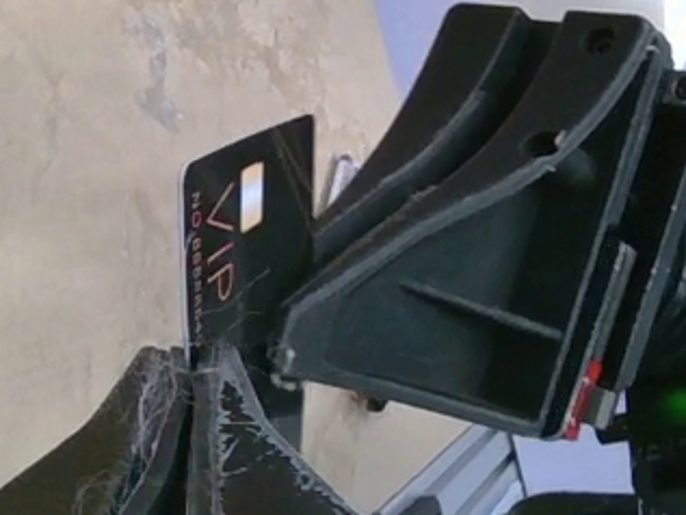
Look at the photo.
> Checking: how far is the point at (282, 234) from my camera right now? In m, please. A rough figure will do.
0.17 m.
> Checking: how far is the point at (297, 485) from my camera right now? In m, please. A rough figure will do.
0.09 m.
> Checking: how far is the point at (195, 262) from my camera right now? In m, please. A rough figure will do.
0.15 m.
> Checking: how far is the point at (236, 53) from my camera right now? In m, please. A rough figure will do.
0.53 m.
> Checking: how far is the point at (46, 485) from my camera right now? In m, please. A rough figure will do.
0.09 m.
> Checking: how far is the point at (472, 267) from my camera right now? In m, please. A rough figure will do.
0.21 m.
> What's the distance to the point at (585, 48) from the camera position? In m, please. A rough figure will do.
0.22 m.
